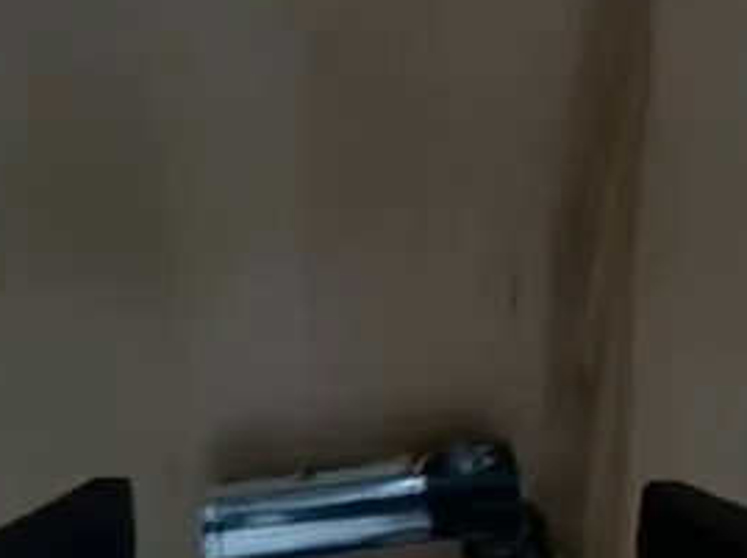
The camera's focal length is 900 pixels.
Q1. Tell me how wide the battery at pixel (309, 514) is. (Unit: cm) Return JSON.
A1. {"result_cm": 1.2}

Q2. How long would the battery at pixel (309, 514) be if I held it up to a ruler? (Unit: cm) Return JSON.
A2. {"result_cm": 4.7}

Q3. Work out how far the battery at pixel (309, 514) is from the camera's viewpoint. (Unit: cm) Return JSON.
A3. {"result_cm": 13.1}

